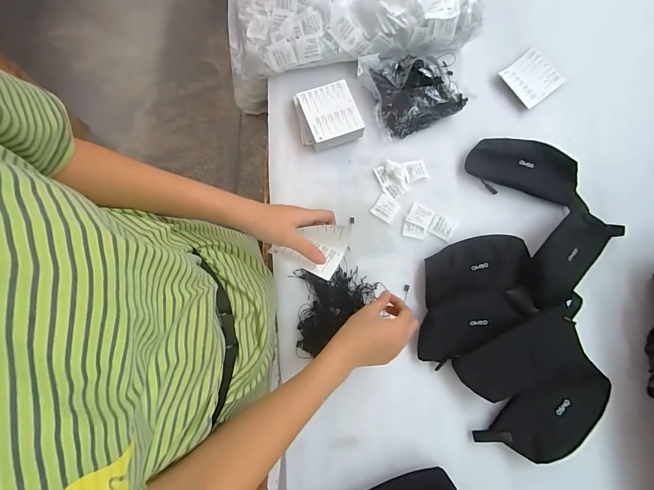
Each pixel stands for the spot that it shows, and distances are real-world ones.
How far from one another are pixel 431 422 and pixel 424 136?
47.9 centimetres

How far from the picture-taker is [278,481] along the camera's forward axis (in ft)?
1.627

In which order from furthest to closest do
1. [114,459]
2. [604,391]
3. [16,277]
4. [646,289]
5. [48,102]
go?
[646,289] > [604,391] > [48,102] > [114,459] > [16,277]

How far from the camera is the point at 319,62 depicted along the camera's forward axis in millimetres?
624

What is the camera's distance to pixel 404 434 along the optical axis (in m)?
0.499

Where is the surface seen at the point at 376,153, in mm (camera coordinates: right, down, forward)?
(90, -167, 615)

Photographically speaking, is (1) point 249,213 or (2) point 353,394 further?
(2) point 353,394

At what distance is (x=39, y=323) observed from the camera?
0.173 metres

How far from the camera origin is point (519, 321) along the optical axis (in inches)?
20.61

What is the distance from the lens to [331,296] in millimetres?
553

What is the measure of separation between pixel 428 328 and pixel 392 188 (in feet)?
0.801

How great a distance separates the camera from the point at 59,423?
0.177m

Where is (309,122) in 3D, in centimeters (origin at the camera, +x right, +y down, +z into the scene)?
(-3.0, -21.1, 58.2)

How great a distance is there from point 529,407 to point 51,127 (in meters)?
0.666

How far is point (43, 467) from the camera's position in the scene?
167 mm

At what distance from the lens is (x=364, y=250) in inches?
22.63

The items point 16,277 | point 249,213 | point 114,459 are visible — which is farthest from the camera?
point 249,213

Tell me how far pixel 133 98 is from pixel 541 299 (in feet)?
5.788

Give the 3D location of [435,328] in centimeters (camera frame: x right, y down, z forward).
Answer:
(17.1, 13.1, 53.3)

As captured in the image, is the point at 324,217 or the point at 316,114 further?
the point at 316,114

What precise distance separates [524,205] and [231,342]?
54.0 cm

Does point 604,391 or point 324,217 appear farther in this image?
point 604,391

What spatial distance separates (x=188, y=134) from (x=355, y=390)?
1.340 m
